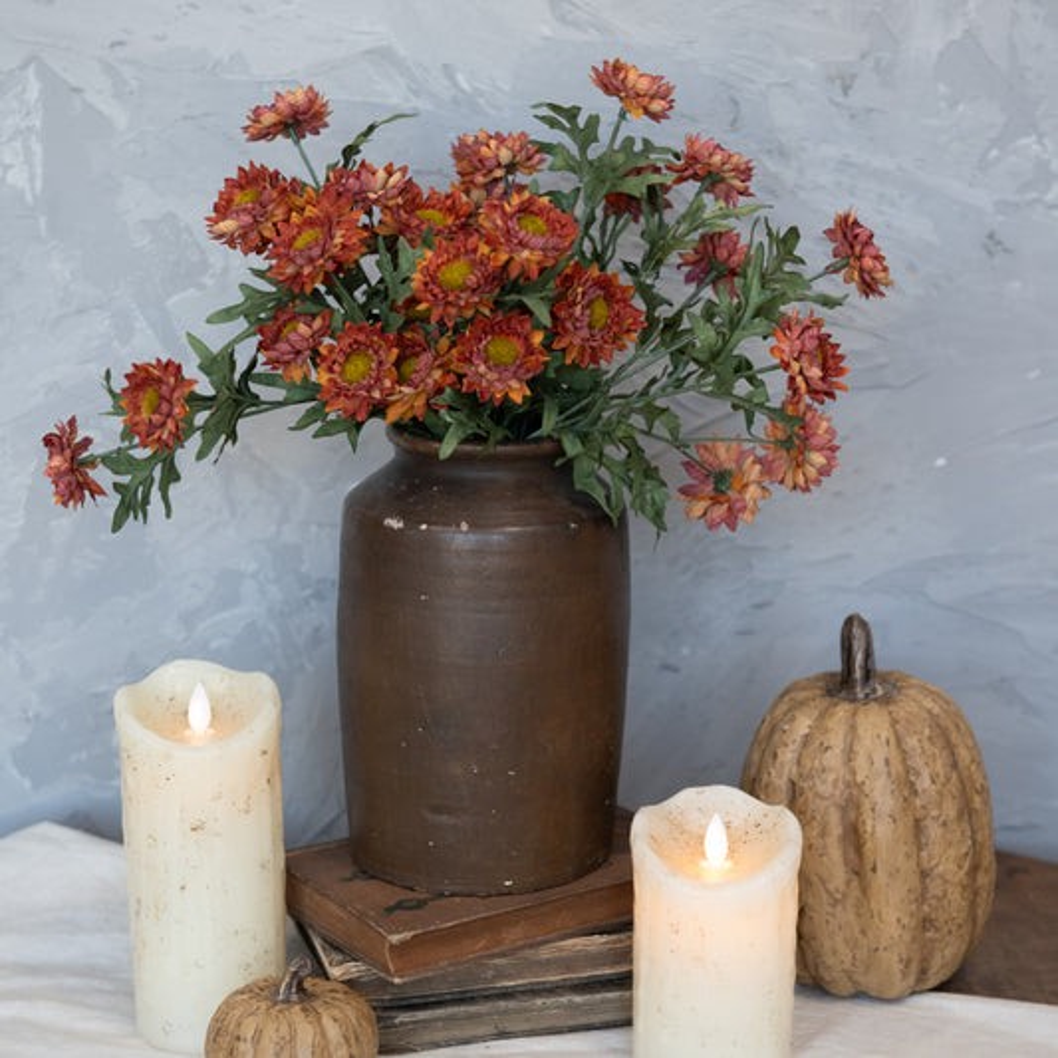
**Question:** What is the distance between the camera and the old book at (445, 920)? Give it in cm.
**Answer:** 111.9 cm

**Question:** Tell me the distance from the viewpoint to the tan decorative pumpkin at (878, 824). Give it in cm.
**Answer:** 114.0 cm

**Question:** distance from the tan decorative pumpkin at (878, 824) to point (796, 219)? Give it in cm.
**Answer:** 36.6 cm

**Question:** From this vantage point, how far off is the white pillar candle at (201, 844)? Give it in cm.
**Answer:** 111.3 cm

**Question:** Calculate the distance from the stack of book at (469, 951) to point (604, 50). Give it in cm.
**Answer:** 51.5 cm

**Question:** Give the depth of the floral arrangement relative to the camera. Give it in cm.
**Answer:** 108.6 cm

